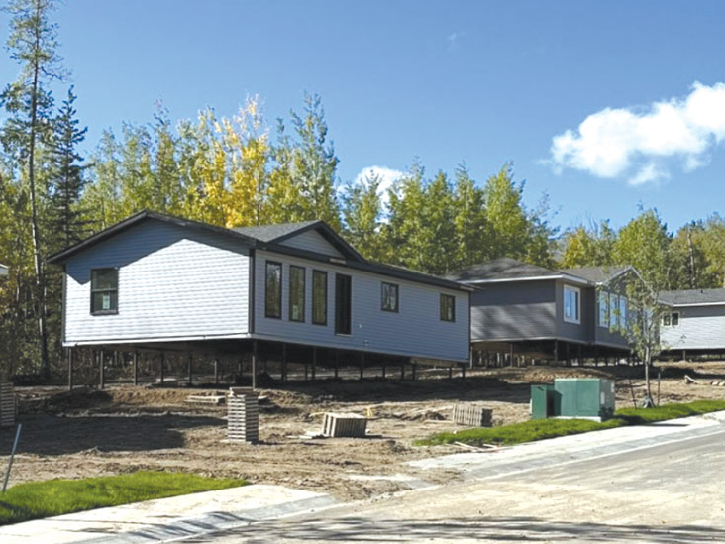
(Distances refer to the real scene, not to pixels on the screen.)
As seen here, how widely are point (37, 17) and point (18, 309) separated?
1418 cm

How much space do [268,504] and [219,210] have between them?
37150mm

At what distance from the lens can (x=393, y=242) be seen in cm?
6376

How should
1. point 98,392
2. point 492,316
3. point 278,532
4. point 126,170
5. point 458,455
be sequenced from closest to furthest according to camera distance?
1. point 278,532
2. point 458,455
3. point 98,392
4. point 492,316
5. point 126,170

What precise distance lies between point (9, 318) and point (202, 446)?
30715 millimetres

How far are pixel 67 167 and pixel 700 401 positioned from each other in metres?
30.6

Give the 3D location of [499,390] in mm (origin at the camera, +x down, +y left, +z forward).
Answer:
(3687, -4255, 35419)

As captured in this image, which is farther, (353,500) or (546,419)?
(546,419)

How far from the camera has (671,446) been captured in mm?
22403

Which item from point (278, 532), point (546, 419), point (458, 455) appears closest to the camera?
point (278, 532)

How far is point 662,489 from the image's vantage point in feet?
53.7

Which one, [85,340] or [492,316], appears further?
[492,316]

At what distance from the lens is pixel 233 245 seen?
31625mm

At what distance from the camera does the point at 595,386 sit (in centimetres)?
2696

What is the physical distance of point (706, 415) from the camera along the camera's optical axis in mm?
28860

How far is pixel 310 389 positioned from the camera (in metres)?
33.4

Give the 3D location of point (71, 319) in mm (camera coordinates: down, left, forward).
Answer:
(1454, 8880, 35040)

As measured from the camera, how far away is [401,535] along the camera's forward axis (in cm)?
1260

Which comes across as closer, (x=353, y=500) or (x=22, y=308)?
(x=353, y=500)

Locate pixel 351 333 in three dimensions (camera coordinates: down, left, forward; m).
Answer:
(1.92, 0.35, 35.73)

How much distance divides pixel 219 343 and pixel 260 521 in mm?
19241

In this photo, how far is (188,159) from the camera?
186 feet

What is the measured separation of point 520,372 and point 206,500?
2717 centimetres
